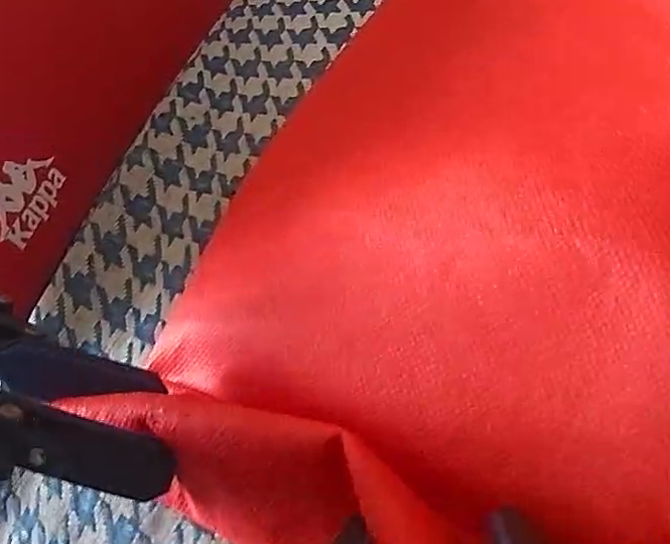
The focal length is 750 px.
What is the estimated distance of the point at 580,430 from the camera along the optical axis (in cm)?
14.8

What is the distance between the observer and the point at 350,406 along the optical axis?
7.26 inches

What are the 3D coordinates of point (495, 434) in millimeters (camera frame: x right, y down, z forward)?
(35, 36, 159)

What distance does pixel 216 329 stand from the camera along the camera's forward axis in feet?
0.759

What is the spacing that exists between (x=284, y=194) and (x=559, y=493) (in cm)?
14.4

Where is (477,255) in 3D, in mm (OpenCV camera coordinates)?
(36, -4, 189)

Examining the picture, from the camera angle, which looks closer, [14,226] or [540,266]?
[540,266]

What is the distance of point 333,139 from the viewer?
0.257 metres

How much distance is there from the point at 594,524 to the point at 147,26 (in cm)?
33.3

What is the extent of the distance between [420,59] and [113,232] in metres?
0.151

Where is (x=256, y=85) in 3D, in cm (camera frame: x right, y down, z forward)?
(-3.8, -8.8, 34.5)

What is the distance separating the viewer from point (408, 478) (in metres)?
0.166

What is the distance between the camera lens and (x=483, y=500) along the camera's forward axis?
0.154 m

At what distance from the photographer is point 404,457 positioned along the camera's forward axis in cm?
16.8

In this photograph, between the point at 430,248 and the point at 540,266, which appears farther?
the point at 430,248

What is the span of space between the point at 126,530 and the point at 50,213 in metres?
0.175

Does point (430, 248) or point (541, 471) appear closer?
point (541, 471)

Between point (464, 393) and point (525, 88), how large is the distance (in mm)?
105

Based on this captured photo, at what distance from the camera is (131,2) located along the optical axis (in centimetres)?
36.1

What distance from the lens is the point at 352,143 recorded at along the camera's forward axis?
250 millimetres

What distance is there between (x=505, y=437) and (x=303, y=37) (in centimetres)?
24.7

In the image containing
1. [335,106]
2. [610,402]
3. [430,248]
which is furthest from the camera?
[335,106]

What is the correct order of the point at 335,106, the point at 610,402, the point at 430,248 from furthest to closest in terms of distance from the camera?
the point at 335,106 → the point at 430,248 → the point at 610,402
